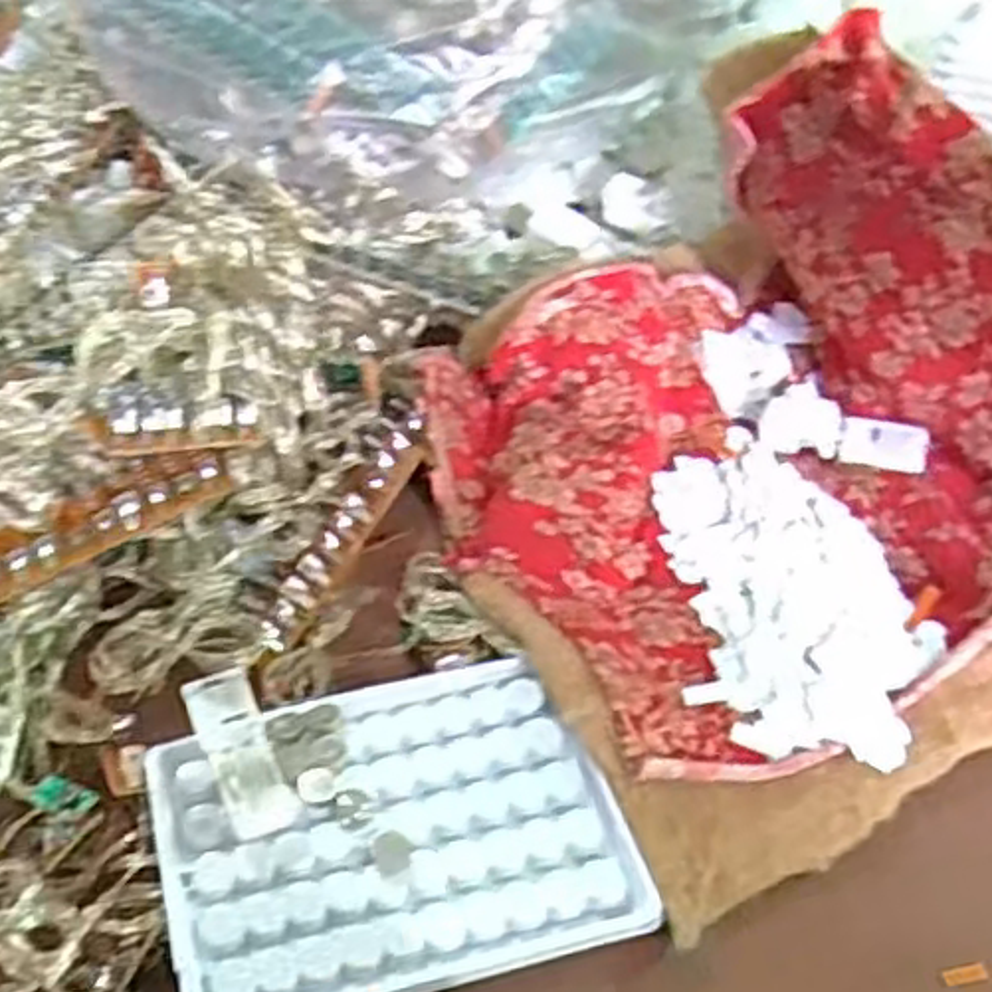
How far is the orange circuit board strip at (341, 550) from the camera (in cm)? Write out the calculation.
Edges: (419, 414), (257, 657)
Physical size ≈ 10.3 cm
Apparent size = sqrt((419 - 257)^2 + (657 - 414)^2) = 292 px
Focal length ≈ 1150 px
Depth = focal length * physical size / apparent size = 1150 * 10.3 / 292 = 40.6 cm
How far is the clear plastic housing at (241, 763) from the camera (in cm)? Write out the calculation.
Edges: (209, 675), (275, 832)
Physical size ≈ 5.1 cm
Apparent size = sqrt((275 - 209)^2 + (832 - 675)^2) = 170 px
Depth = focal length * physical size / apparent size = 1150 * 5.1 / 170 = 34.5 cm
